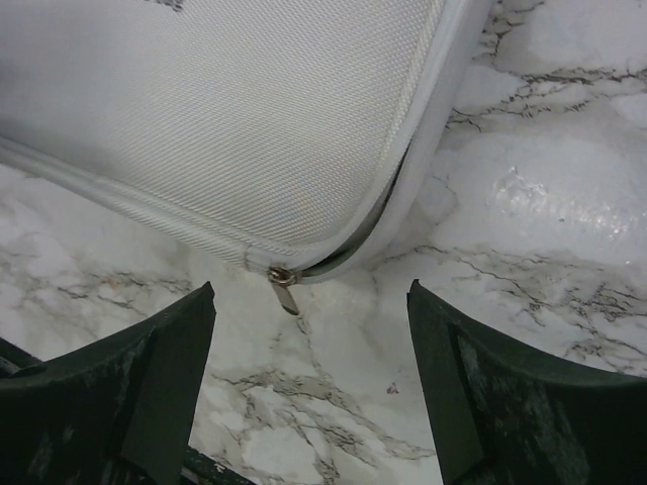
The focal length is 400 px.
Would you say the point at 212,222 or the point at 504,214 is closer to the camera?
the point at 212,222

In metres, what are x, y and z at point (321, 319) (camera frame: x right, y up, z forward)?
(-0.003, -0.048, 0.254)

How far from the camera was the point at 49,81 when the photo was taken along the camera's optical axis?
188 millimetres

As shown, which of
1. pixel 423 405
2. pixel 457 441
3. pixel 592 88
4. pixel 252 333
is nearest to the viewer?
pixel 457 441

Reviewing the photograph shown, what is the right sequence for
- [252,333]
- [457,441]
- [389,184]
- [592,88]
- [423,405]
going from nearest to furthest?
1. [457,441]
2. [389,184]
3. [592,88]
4. [423,405]
5. [252,333]

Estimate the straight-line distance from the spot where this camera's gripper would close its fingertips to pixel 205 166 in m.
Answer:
0.071

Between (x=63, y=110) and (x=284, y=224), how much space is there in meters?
0.125

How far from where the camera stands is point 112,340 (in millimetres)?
96

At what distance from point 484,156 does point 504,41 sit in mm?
62

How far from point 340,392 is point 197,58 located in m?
0.204

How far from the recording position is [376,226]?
0.508 feet

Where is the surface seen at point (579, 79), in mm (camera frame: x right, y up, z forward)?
(132, 86, 204)

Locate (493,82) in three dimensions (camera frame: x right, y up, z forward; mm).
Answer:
(92, 89, 216)

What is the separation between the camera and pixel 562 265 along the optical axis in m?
0.213

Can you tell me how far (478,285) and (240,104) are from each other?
0.160m

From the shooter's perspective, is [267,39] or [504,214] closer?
[267,39]

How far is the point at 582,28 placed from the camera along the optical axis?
0.664 feet

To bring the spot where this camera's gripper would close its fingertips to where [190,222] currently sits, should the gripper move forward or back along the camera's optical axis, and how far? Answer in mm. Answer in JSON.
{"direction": "forward", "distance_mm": 26}

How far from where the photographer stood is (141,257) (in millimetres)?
290

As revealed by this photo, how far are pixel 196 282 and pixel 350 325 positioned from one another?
113mm

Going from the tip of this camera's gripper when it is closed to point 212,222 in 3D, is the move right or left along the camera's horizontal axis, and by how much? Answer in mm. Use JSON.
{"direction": "left", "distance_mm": 43}

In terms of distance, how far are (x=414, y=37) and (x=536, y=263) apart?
141mm

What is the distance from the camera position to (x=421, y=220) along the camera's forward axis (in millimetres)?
232

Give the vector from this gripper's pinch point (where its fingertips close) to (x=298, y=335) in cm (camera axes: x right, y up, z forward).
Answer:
(-1.2, -4.0, 11.0)

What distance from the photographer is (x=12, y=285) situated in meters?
0.330

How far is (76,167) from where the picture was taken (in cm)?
19.2
